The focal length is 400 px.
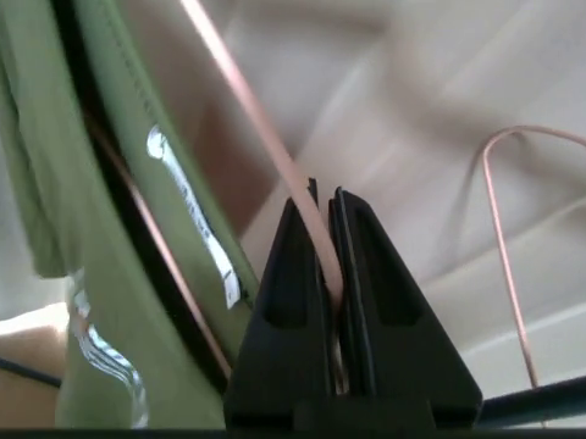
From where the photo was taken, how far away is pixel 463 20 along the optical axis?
268 mm

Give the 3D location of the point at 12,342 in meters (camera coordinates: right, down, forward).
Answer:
(-0.600, 0.263, 0.845)

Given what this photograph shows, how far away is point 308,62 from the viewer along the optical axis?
31.3 cm

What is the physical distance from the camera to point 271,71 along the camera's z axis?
32.5 cm

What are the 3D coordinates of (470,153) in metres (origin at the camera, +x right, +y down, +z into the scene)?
(0.161, -0.060, 0.355)

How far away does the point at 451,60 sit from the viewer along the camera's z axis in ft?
0.959

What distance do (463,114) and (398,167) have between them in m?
0.081

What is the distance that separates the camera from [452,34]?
0.277 meters

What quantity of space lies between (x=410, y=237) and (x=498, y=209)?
99 millimetres

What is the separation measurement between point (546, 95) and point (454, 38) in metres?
0.087

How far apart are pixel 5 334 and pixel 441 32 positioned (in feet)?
3.263

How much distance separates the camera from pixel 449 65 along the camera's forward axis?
296mm

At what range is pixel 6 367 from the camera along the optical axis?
82.7cm

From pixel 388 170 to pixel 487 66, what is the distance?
13.1 cm

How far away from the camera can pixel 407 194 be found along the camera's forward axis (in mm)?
410

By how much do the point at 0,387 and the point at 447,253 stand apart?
90.9 centimetres

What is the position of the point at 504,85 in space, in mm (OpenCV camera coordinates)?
(162, -102, 299)

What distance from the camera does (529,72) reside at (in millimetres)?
288
